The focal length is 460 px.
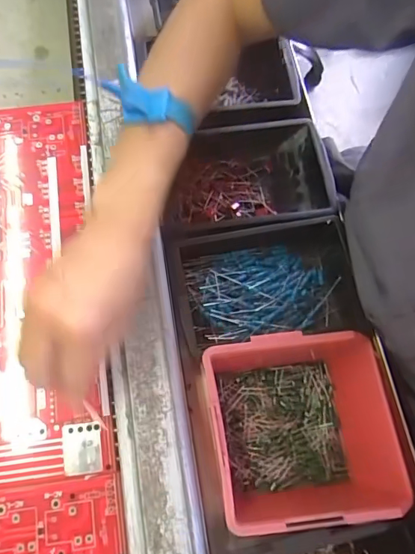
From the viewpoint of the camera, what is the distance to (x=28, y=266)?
358 mm

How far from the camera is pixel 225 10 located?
316 millimetres

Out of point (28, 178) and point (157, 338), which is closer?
point (157, 338)

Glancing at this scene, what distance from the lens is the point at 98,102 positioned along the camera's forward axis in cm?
40.1

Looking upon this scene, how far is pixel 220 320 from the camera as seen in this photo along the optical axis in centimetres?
38.1

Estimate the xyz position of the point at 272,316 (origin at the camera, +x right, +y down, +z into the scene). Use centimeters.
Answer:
(5.0, 3.0, 39.0)

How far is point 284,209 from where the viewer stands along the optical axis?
17.35 inches

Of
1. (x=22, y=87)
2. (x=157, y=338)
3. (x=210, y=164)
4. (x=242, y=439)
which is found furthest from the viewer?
(x=22, y=87)

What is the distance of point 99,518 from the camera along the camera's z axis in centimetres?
31.7

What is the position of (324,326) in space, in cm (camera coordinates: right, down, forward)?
(9.6, 4.0, 41.0)

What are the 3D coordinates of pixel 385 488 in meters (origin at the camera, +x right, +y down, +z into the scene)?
(0.125, 0.151, 0.364)

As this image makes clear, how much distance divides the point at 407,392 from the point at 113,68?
389 mm

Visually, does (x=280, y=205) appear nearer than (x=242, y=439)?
No

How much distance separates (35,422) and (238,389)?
0.531 ft

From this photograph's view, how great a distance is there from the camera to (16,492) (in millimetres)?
314

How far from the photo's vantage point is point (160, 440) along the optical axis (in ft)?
1.062

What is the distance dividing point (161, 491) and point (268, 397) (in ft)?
0.390

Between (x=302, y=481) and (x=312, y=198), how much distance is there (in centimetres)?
23.6

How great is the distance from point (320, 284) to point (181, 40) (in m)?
0.232

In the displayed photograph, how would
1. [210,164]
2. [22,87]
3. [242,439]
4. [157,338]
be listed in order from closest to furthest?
[157,338]
[242,439]
[210,164]
[22,87]

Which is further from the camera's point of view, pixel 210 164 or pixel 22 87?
pixel 22 87

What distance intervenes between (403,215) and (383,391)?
0.167 m

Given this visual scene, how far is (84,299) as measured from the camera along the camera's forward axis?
0.862 ft
